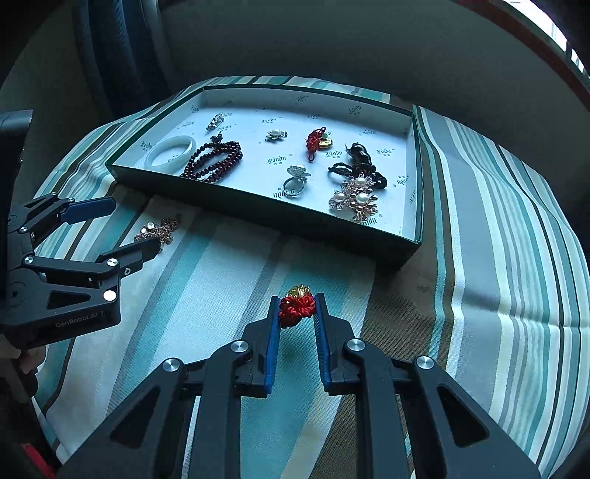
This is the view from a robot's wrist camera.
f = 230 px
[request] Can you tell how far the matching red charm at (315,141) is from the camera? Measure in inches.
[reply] 8.5
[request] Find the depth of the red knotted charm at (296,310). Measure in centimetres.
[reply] 10.9
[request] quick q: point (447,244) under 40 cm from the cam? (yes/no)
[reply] yes
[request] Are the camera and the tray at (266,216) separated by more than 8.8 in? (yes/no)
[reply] no
